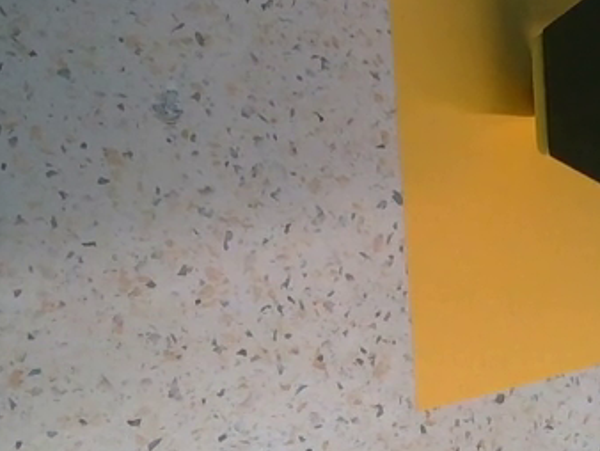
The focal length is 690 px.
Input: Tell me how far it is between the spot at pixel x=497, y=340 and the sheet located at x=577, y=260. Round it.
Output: 4 cm
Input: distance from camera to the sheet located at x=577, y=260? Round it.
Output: 24 cm
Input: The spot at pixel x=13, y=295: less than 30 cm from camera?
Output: Yes
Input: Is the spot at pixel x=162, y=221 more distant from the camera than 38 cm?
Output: No
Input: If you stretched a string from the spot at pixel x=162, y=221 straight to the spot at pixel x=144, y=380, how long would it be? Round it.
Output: 4 cm
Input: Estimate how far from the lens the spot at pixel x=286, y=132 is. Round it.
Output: 19 cm
